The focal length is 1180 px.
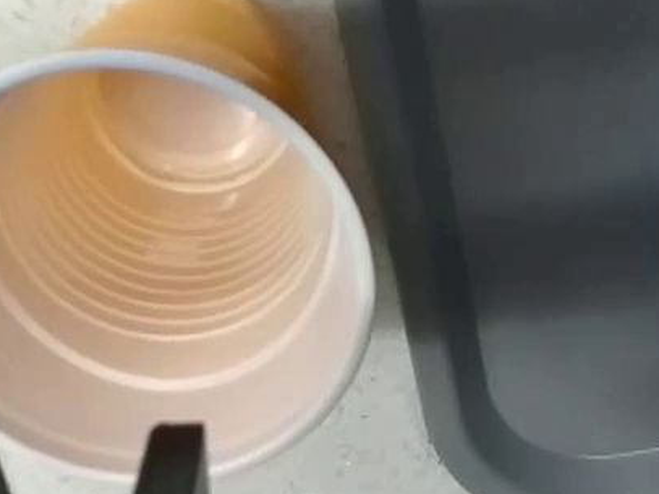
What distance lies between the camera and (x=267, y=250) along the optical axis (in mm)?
292

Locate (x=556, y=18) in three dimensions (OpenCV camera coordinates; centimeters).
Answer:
(5.9, -5.9, 31.4)

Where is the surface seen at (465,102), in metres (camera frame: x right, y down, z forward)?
(0.037, -0.039, 0.325)

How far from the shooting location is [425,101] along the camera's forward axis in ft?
1.05

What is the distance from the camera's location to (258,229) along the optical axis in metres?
0.31

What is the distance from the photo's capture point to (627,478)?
14.73 inches

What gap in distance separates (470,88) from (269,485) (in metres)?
0.15

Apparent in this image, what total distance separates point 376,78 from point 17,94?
105 mm

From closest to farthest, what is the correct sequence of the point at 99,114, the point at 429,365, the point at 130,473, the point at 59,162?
1. the point at 130,473
2. the point at 59,162
3. the point at 99,114
4. the point at 429,365

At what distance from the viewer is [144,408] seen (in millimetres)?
256

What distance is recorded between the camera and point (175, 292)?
29.0 cm

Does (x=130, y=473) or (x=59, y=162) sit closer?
(x=130, y=473)

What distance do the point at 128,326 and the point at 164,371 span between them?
0.02 meters

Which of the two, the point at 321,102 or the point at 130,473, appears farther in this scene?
the point at 321,102

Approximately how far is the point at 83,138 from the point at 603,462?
19.2 centimetres

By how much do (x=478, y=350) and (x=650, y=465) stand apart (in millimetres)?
70

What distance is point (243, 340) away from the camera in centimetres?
26.7

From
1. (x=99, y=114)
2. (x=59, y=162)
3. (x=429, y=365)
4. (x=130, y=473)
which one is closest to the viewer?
(x=130, y=473)

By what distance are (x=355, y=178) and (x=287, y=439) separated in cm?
11.8

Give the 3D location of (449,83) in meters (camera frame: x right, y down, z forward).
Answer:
(0.032, -0.044, 0.322)

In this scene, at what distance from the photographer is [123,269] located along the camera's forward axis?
0.961 ft

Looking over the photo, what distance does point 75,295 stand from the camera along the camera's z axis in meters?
0.28
